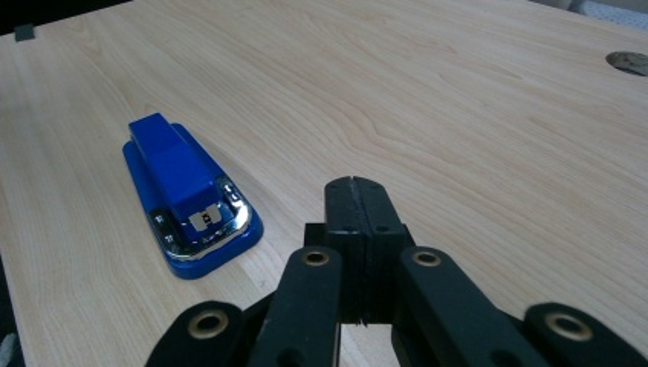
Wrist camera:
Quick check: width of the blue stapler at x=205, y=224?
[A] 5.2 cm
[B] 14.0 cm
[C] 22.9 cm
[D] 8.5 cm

[A]

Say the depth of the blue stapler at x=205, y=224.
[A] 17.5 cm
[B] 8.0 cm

[A]

